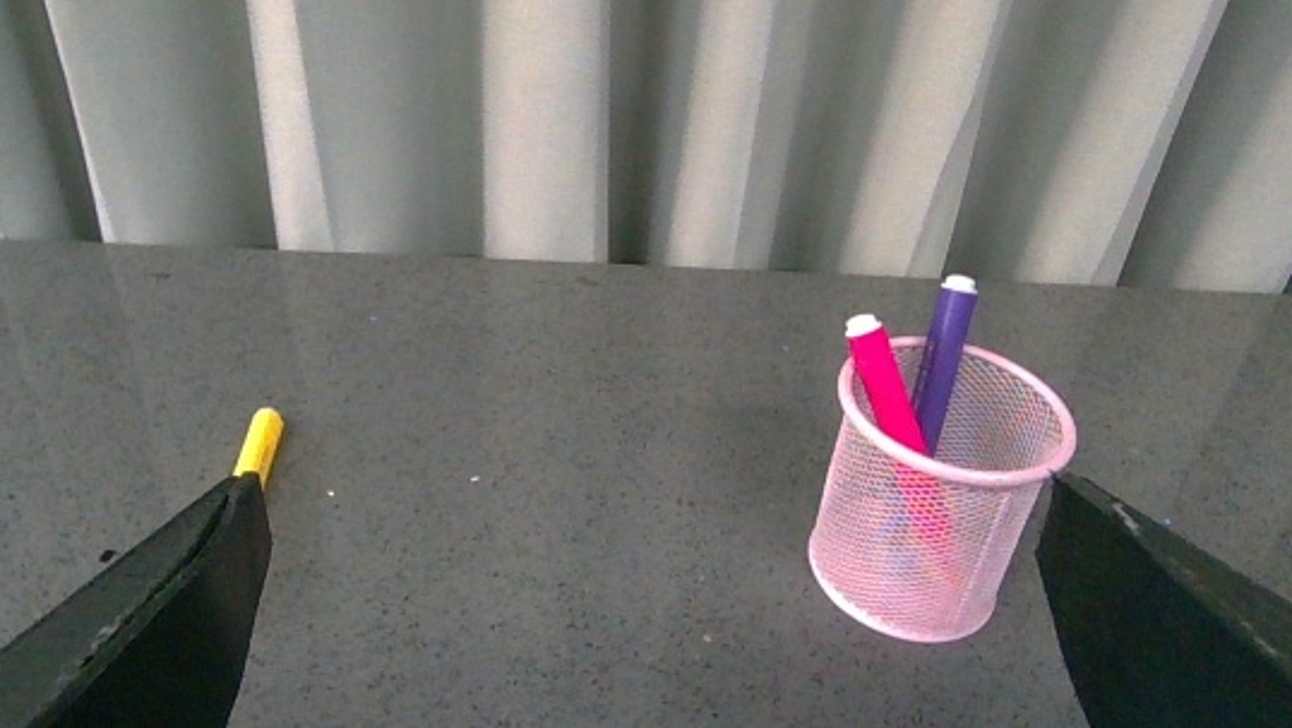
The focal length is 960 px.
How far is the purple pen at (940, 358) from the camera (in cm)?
39.5
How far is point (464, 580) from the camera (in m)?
0.41
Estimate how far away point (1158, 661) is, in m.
0.08
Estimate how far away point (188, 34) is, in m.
0.61
